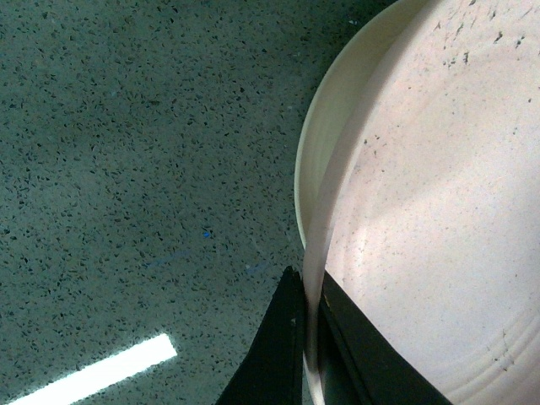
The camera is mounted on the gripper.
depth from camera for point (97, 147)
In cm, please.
Approximately 18.3 cm.
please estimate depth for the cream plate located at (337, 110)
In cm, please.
Approximately 19.5 cm.
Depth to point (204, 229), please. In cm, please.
Approximately 20.0 cm.
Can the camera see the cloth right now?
No.
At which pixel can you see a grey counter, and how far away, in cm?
(127, 169), 18.7 cm
